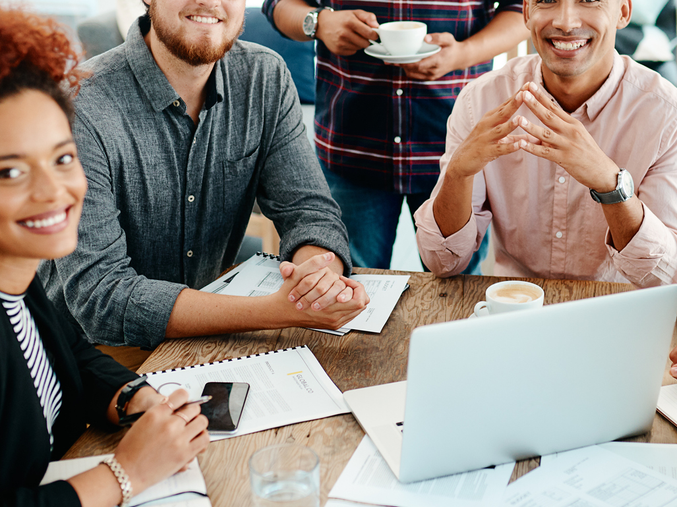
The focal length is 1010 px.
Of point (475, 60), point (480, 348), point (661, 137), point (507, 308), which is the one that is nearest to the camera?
point (480, 348)

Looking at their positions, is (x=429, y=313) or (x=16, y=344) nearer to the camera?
(x=16, y=344)

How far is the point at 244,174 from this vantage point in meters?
2.06

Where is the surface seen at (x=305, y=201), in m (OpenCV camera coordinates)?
(-0.06, -0.10, 2.01)

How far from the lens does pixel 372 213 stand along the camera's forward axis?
2.60 meters

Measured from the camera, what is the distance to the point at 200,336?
1666 mm

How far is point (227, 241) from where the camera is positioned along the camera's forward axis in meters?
2.11

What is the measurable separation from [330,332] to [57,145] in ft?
1.89

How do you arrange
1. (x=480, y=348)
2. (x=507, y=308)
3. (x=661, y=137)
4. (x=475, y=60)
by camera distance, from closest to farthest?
1. (x=480, y=348)
2. (x=507, y=308)
3. (x=661, y=137)
4. (x=475, y=60)

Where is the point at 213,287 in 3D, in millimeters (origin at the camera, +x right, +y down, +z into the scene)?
(-216, 58, 1804)

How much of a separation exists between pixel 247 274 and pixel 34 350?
55 cm

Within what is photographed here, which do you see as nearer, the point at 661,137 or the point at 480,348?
the point at 480,348

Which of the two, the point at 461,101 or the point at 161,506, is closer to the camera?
the point at 161,506

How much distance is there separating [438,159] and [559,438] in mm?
1350

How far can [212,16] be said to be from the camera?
6.19 feet

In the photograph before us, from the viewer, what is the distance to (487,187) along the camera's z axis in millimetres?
2002

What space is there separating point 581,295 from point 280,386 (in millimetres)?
571

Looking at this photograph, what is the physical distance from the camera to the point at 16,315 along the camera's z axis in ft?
4.33

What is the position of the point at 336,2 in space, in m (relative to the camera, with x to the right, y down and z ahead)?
(-0.01, -0.64, 2.56)

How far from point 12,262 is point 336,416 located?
0.46 m

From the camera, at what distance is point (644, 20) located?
4675mm

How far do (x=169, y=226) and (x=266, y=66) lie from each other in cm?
38

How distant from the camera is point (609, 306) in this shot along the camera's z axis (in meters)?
1.15
